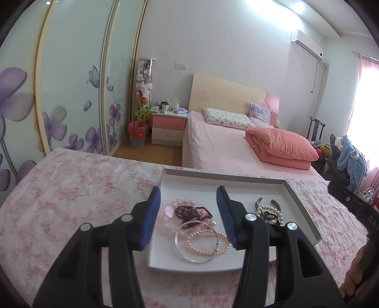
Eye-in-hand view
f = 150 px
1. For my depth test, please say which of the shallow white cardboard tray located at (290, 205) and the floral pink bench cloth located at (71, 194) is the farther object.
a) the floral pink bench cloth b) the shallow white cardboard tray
b
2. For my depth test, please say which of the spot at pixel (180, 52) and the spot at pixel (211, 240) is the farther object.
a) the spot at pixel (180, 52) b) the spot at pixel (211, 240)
a
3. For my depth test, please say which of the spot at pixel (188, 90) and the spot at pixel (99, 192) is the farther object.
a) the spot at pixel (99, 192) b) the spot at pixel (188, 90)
b
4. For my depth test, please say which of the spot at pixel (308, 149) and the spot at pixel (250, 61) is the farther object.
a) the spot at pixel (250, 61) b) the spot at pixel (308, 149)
a
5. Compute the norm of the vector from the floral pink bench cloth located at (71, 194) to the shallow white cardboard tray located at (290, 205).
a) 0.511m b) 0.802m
a
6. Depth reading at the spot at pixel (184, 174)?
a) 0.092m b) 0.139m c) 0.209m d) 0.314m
d
